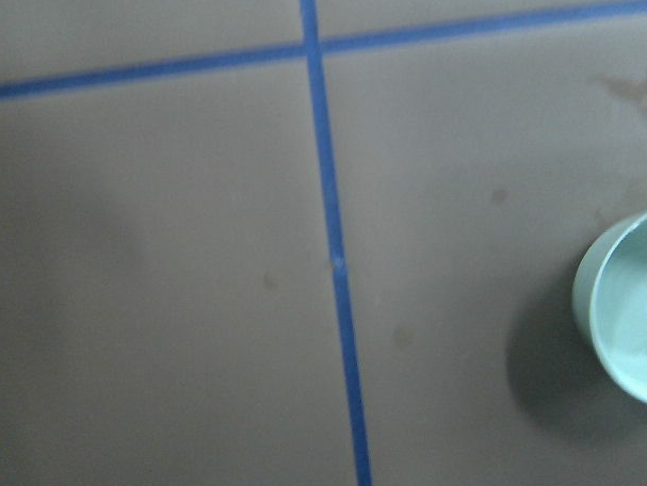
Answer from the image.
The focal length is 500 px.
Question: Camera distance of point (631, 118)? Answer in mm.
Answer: Somewhere near 316mm.

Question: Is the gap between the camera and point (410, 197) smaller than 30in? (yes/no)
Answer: yes

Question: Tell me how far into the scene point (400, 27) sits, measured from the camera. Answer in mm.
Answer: The camera is 311mm from point (400, 27).

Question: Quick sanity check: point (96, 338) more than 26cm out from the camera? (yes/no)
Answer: yes

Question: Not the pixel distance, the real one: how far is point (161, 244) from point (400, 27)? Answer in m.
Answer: That's roughly 0.205m.

